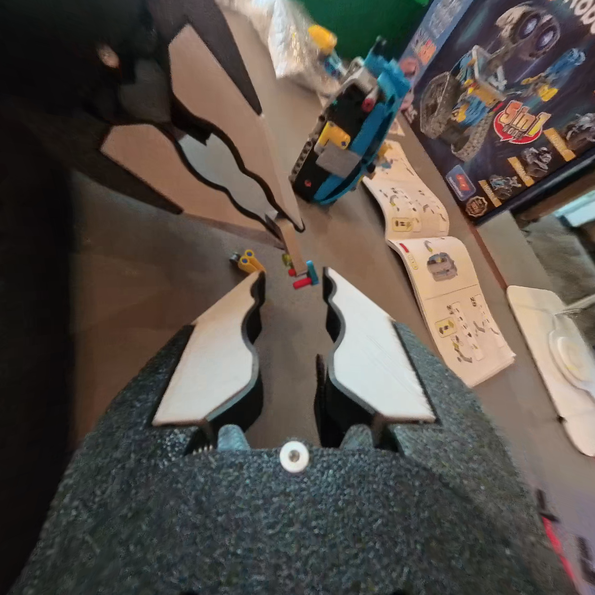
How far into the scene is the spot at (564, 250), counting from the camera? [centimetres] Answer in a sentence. Its depth is about 247.4 cm.
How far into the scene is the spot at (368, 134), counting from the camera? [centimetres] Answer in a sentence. Its depth is about 20.0 cm.
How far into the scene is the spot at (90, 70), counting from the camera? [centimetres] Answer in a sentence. Its depth is about 9.8 cm.
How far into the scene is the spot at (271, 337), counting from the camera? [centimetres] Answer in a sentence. Its depth is about 20.0 cm.
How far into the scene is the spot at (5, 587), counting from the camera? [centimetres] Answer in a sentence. Its depth is about 9.7 cm.
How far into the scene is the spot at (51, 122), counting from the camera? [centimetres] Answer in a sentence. Its depth is about 10.4 cm.
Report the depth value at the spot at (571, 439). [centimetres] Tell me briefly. Roughly 30.3 cm from the viewpoint.
